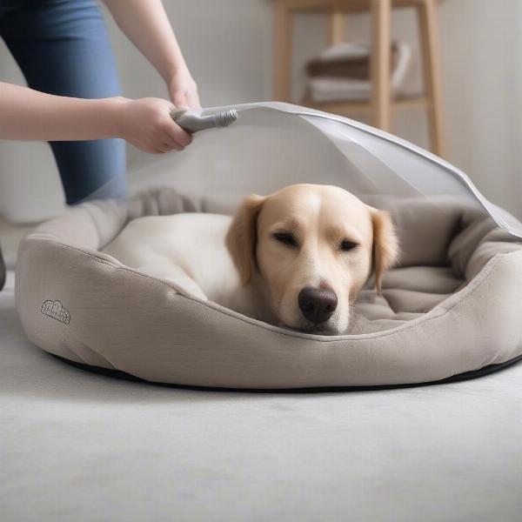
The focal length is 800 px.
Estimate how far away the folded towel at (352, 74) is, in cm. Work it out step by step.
Opposite edges: (304, 72), (409, 67)
Actual size ≈ 40.4 cm
Apparent size = √((409 − 304)² + (72 − 67)²) = 105 px
Depth = focal length × actual size ÷ apparent size = 800 × 40.4 ÷ 105 = 307.8 cm
